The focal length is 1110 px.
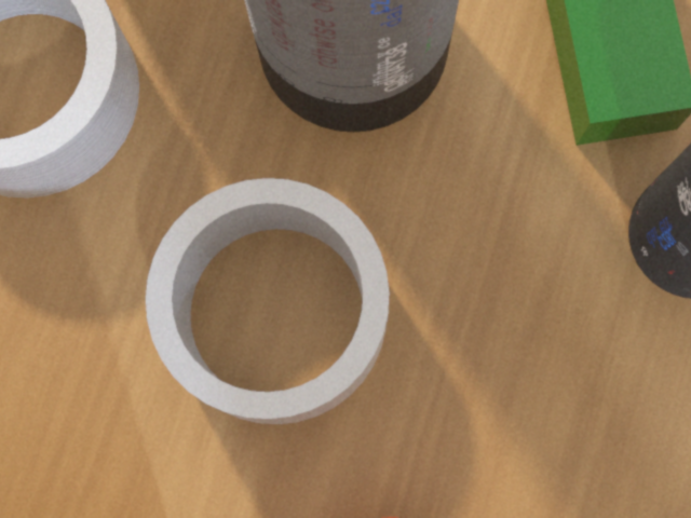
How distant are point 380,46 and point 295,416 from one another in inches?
5.78

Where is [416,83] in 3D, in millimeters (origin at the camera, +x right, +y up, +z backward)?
(30, 74, -466)

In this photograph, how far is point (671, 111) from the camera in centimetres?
47.0

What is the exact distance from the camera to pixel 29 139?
45.4 cm

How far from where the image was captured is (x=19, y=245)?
1.624 feet

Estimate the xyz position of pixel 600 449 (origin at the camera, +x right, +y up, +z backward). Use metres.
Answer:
(0.109, -0.082, -0.473)

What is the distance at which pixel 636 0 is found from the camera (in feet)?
1.568

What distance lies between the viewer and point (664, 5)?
0.477 meters

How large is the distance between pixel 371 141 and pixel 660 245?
0.136m

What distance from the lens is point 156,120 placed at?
50.5 cm

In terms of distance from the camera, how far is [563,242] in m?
0.491

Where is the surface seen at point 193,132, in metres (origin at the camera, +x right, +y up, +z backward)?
(-0.069, 0.058, -0.504)

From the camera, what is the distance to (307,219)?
463 mm

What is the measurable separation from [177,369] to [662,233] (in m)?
0.200

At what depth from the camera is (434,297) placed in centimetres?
48.7

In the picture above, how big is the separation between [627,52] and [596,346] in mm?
128
